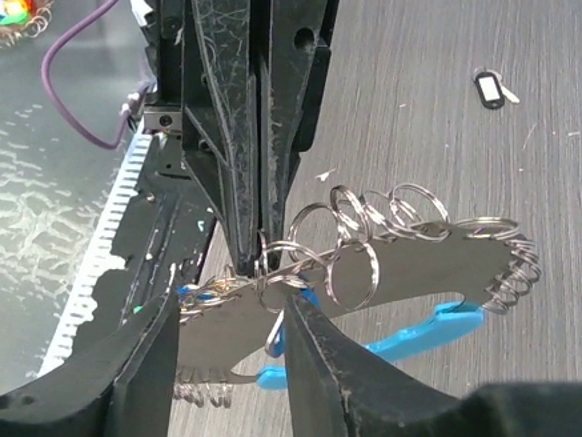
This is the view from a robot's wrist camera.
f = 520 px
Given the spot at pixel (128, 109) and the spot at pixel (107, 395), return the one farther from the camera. The spot at pixel (128, 109).
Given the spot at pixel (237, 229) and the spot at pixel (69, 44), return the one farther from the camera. The spot at pixel (69, 44).
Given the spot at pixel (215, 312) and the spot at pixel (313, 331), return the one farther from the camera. The spot at pixel (215, 312).
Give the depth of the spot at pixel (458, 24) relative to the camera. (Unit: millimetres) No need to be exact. Around 640 mm.
